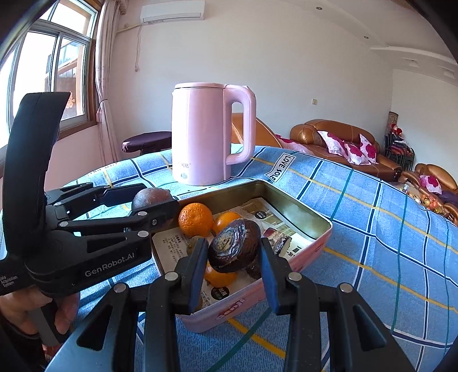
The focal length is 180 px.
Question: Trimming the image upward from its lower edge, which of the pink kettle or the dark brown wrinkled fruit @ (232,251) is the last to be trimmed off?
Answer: The pink kettle.

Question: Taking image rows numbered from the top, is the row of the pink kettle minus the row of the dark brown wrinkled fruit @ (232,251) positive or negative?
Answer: Negative.

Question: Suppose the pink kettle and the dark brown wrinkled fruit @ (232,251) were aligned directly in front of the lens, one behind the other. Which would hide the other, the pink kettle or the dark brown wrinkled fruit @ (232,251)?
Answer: The dark brown wrinkled fruit.

